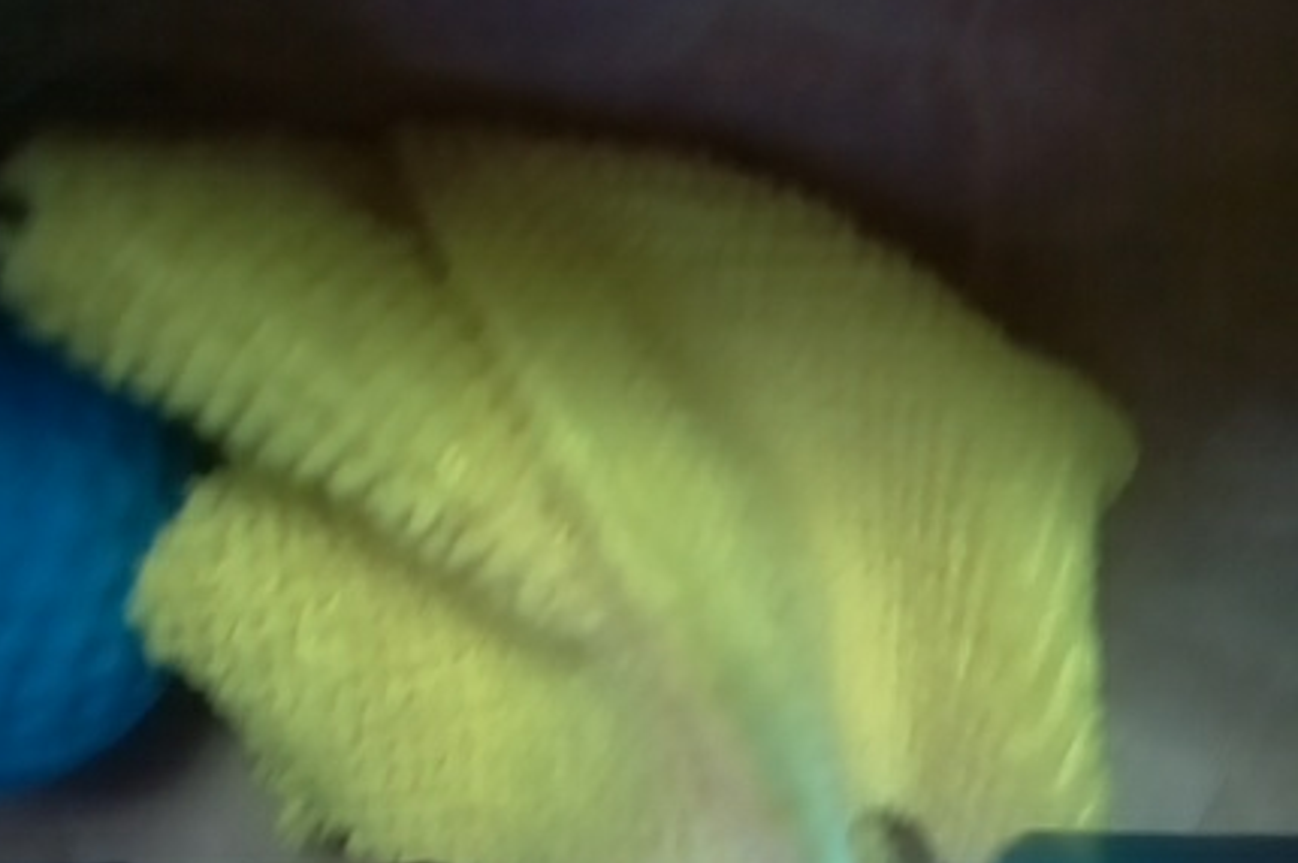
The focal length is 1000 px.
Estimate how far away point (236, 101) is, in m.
0.06
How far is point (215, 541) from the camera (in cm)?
6.9
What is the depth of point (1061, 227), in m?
0.07
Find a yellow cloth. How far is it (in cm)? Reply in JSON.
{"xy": [626, 574], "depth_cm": 5.5}
